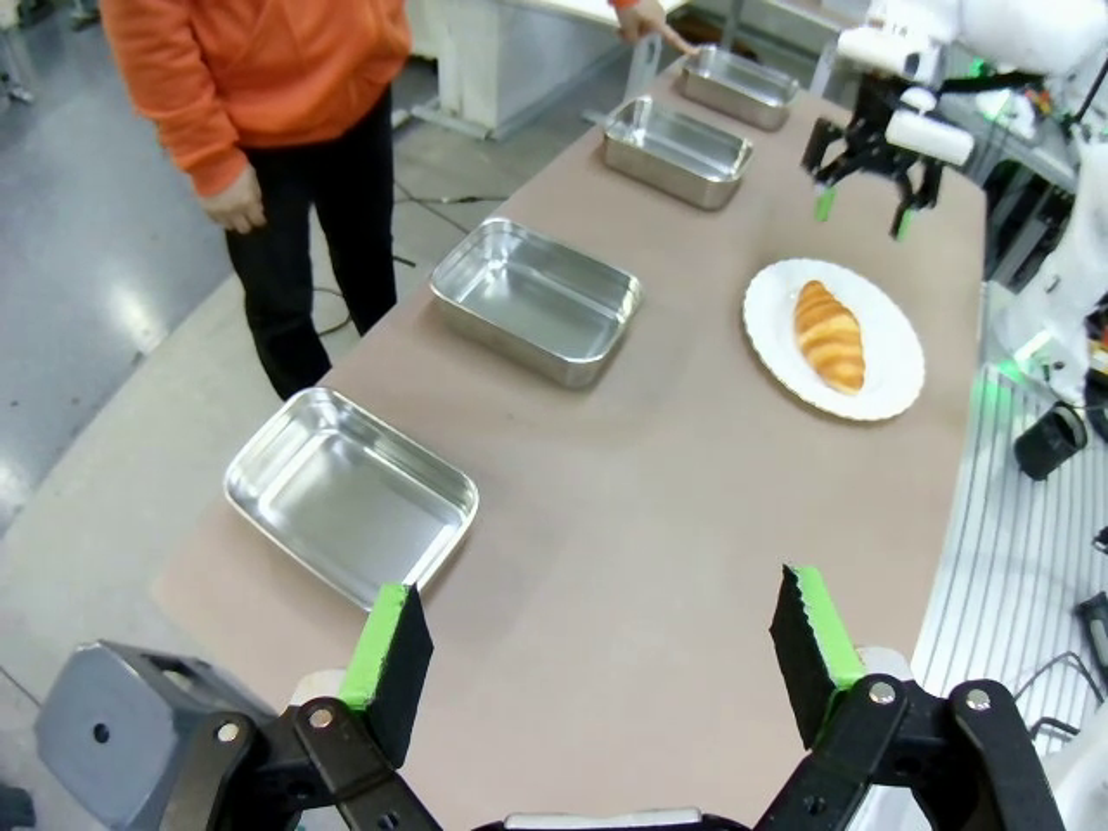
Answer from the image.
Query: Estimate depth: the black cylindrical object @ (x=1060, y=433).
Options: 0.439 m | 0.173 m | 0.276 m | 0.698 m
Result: 0.698 m
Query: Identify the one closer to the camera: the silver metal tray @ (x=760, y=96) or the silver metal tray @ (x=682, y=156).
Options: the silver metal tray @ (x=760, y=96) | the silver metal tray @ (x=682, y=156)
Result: the silver metal tray @ (x=682, y=156)
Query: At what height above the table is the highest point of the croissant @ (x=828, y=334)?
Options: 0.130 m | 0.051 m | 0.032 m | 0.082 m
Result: 0.051 m
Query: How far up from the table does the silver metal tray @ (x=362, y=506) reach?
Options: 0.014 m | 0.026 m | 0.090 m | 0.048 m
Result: 0.048 m
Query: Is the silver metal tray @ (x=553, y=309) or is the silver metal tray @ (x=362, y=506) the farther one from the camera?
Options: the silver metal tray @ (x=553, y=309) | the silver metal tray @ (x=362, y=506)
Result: the silver metal tray @ (x=553, y=309)
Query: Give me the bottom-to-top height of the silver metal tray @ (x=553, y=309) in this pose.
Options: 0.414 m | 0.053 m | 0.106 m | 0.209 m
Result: 0.053 m
